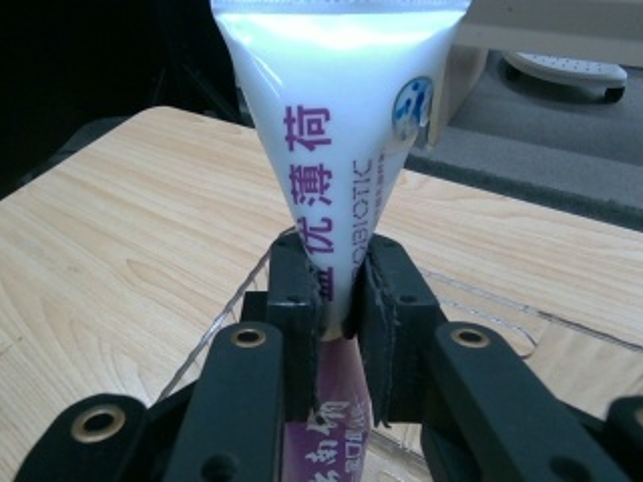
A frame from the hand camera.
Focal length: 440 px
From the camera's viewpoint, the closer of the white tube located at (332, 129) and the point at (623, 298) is the white tube located at (332, 129).
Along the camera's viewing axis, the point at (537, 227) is 306 mm out.
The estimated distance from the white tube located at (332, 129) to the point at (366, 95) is 8 mm.
